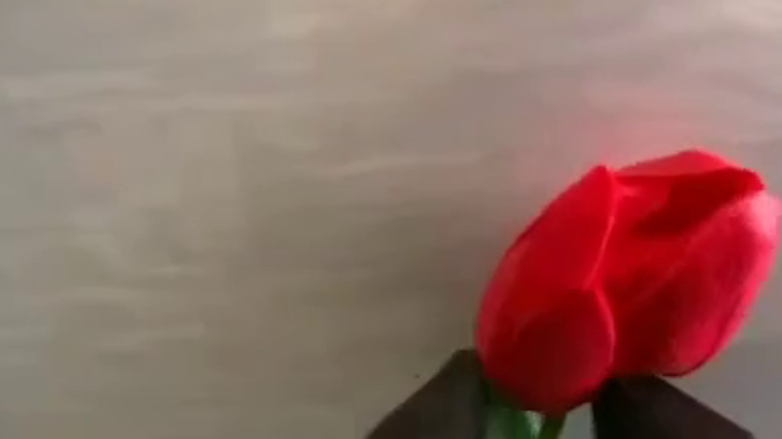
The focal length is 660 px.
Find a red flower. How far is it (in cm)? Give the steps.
Position in the image: (620, 296)
Edge pixels: (513, 398), (744, 168)
Size in pixels = sqrt((744 - 513)^2 + (398 - 168)^2) = 326 px
Actual size ≈ 4.0 cm
Depth = focal length * actual size / size in pixels = 660 * 4.0 / 326 = 8.1 cm
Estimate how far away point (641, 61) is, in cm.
8.9
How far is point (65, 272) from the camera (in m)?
0.11
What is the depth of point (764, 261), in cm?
8.0
